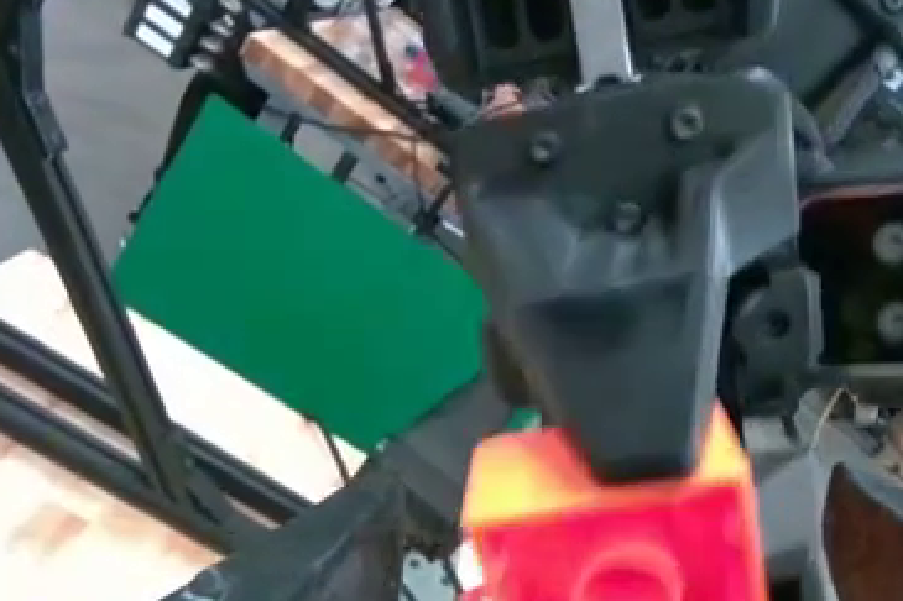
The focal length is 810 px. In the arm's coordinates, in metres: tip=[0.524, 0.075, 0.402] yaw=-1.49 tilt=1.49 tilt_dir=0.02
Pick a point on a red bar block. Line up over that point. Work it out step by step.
Red bar block: pixel (624, 565)
Where the gripper would land: (634, 510)
Offset right in the image ≈ -0.005 m
Offset up in the image ≈ -0.016 m
Image right, in the arm's axes = (cos(yaw), sin(yaw)) = (cos(-1.49), sin(-1.49)) = (0.081, -0.997)
Image up, in the arm's axes = (-sin(yaw), cos(yaw)) = (0.997, 0.081)
Move = offset right * image right + offset up * image up = -0.005 * (0.081, -0.997) + (-0.016) * (0.997, 0.081) = (-0.016, 0.004) m
Goal = tip + move = (0.524, 0.075) + (-0.016, 0.004) = (0.508, 0.079) m
Length of the move = sqrt((-0.016)^2 + 0.004^2) = 0.016 m
Already lined up (within 0.02 m)? 0.016 < 0.02, so yes
